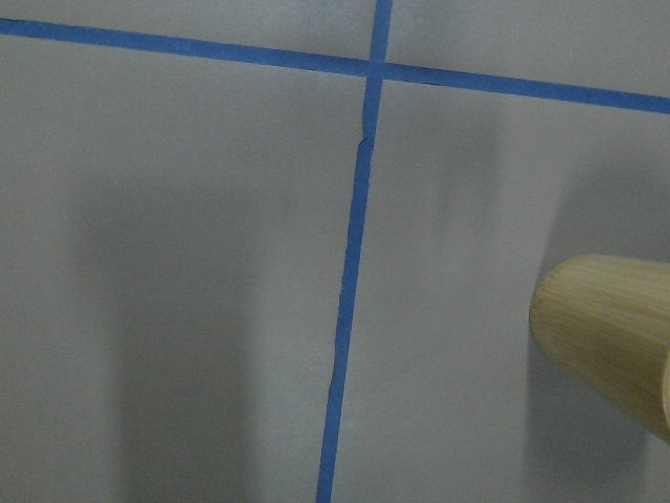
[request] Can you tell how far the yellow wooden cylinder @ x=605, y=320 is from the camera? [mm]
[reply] 256 millimetres.
